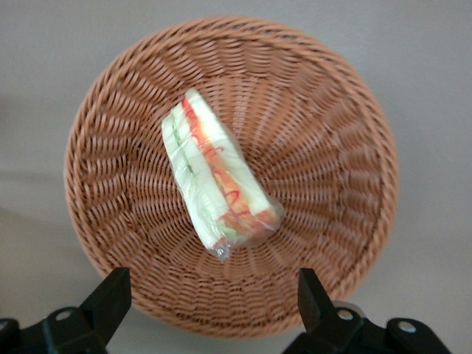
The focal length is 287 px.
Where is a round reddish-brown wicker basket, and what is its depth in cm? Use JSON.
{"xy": [325, 110], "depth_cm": 26.0}
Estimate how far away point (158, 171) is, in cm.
29.2
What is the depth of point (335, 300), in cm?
26.6
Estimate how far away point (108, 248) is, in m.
0.279
